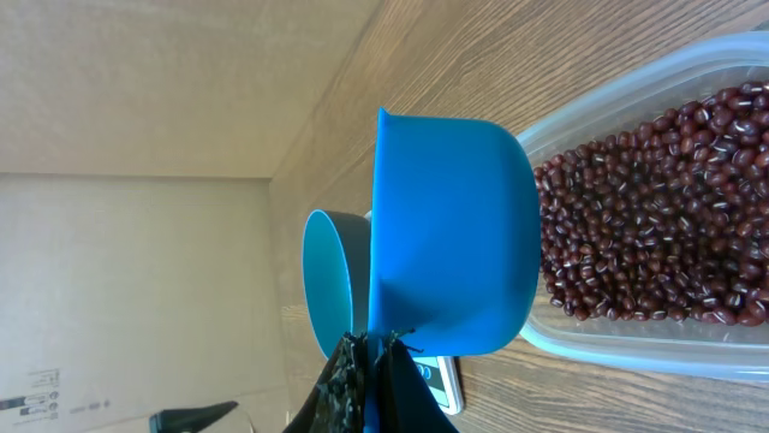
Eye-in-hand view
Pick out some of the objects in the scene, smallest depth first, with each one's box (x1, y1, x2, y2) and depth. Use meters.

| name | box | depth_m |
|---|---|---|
| clear plastic container | [517, 31, 769, 381] | 0.141 |
| blue cup | [302, 209, 370, 358] | 0.500 |

